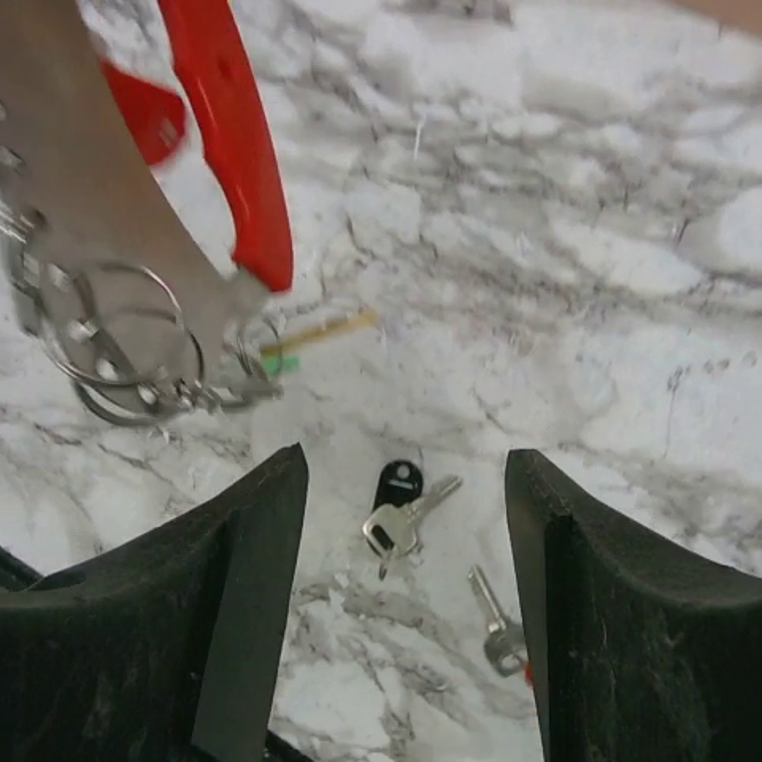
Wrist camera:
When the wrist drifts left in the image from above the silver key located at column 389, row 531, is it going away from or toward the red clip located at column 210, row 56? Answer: toward
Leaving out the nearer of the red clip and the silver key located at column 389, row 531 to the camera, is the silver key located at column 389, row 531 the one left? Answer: yes
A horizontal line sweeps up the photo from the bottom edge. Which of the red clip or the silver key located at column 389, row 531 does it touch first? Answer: the silver key
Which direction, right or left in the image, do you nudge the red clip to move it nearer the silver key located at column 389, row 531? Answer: right
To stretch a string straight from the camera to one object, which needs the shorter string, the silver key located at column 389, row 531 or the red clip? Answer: the red clip
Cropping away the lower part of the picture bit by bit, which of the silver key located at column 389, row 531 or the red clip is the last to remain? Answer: the red clip
